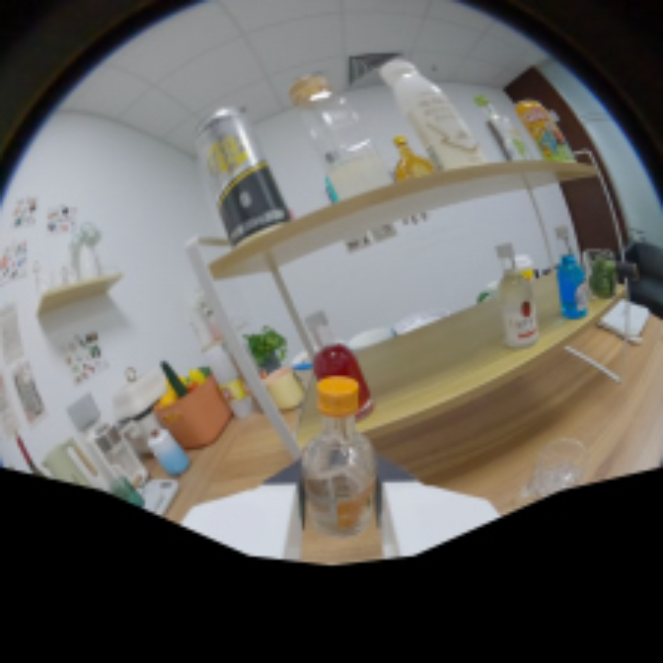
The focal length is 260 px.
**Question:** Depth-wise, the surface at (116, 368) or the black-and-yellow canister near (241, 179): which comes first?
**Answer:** black-and-yellow canister near (241, 179)

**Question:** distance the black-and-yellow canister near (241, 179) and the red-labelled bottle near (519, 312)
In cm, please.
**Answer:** 25.9

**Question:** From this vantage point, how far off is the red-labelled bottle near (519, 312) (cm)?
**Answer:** 18.7

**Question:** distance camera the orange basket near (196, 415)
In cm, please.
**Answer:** 57.7

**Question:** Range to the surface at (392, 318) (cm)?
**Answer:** 204.0

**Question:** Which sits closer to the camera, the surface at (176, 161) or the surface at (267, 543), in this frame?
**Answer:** surface at (267, 543)

